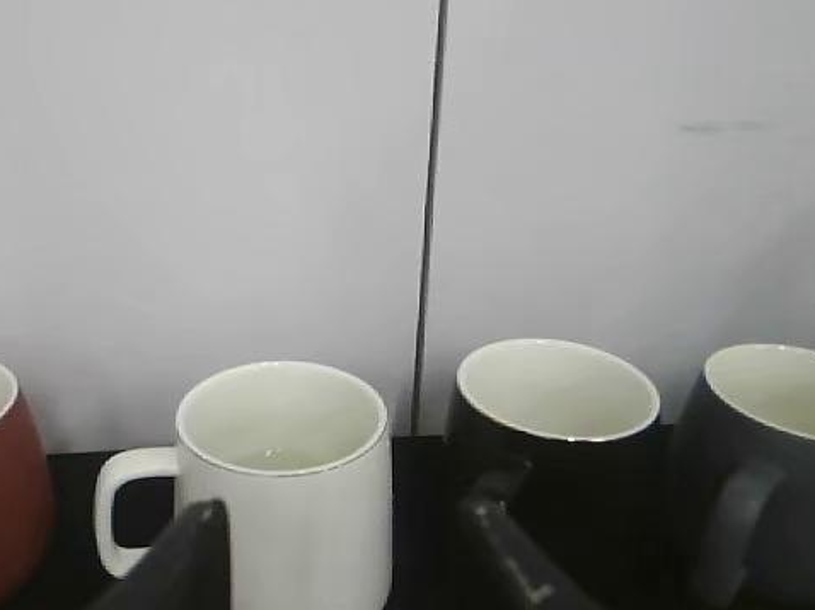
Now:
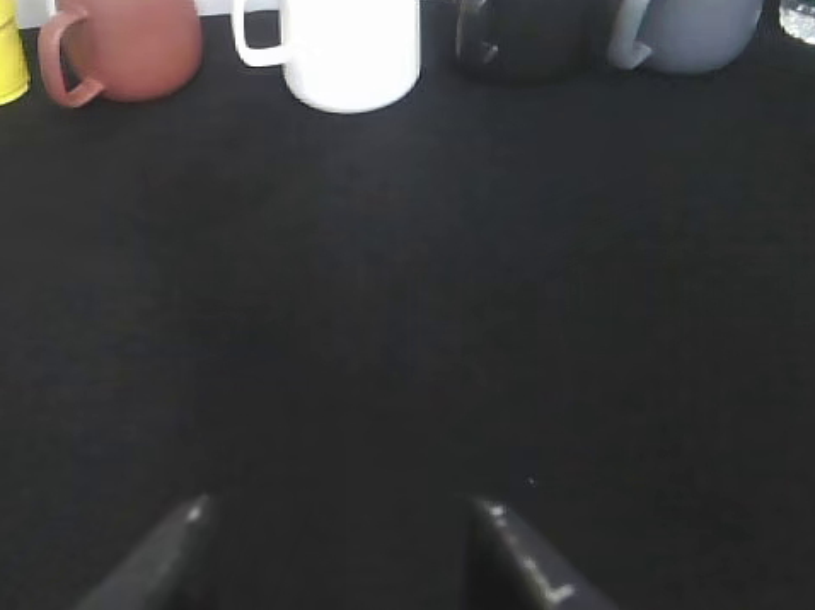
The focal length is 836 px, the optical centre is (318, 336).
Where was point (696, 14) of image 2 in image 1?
out of view
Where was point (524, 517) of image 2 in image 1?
out of view
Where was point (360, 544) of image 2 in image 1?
out of view
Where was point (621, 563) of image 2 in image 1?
out of view
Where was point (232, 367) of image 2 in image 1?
out of view
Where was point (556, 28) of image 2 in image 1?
[608, 537]
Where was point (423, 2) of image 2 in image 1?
[387, 442]
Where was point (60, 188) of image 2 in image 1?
out of view
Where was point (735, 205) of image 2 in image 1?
out of view
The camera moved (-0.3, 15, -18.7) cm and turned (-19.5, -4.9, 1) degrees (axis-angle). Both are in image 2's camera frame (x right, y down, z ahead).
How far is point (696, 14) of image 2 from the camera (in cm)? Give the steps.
In image 1: out of view, so can't triangulate
Depth by eye ≈ 49.9 cm
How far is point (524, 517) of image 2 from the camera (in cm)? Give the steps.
In image 1: out of view, so can't triangulate
Depth by eye ≈ 31.9 cm
